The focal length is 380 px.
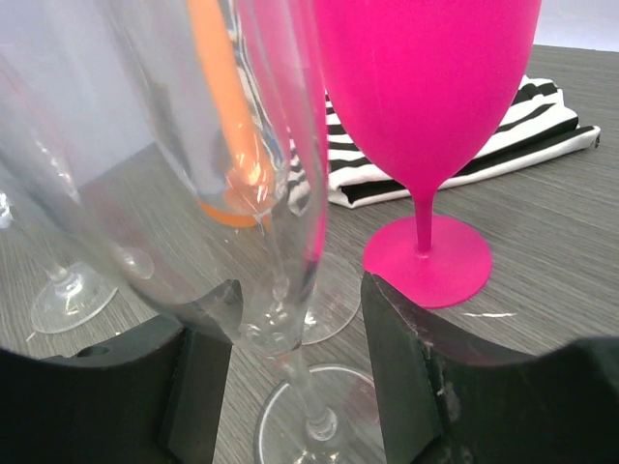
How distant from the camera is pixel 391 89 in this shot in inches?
4.88

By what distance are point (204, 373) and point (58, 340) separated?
20.9 cm

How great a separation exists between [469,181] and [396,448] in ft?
0.72

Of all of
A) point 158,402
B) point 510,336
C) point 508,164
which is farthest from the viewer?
point 508,164

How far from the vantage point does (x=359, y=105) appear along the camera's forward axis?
13.5 centimetres

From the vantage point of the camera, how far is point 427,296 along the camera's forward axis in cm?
20.9

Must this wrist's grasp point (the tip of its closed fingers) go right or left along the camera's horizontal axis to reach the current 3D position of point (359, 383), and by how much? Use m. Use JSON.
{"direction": "right", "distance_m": 0.029}

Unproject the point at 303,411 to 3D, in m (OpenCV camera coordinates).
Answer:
(-0.001, 0.084, 0.181)

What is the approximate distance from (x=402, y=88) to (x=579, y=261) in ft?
0.52

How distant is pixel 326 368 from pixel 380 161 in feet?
0.35

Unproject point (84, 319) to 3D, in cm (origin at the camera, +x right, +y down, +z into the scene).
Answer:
(-14.9, 5.6, 25.6)

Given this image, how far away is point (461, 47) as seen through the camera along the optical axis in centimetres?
11.2

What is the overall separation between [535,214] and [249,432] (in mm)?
209

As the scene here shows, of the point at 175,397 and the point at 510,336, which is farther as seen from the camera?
the point at 510,336

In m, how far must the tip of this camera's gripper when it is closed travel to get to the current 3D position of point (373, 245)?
0.11

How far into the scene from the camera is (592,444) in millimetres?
34

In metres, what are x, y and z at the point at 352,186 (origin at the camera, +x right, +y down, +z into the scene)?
(0.035, -0.037, 0.276)

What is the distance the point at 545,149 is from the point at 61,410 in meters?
0.30

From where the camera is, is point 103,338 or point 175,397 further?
point 103,338

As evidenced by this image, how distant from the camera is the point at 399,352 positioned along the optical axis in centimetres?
8.5

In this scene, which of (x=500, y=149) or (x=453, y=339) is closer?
(x=453, y=339)

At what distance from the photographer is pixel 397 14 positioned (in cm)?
10.7

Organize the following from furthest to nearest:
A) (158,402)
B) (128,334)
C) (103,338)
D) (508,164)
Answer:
(508,164), (103,338), (128,334), (158,402)

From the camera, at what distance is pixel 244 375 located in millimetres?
201

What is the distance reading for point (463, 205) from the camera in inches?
10.05

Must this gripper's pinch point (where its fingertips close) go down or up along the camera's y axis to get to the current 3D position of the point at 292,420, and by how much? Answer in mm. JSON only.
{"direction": "down", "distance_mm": 69}

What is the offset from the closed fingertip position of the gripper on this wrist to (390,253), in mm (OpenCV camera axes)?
(56, -7, 87)
